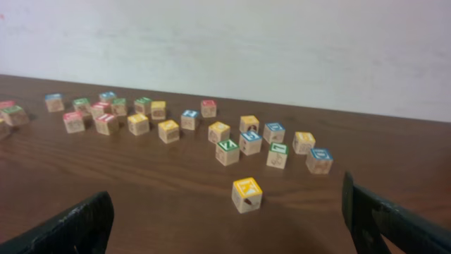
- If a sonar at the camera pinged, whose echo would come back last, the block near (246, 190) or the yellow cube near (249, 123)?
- the yellow cube
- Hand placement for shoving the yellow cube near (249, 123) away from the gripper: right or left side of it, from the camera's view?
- left
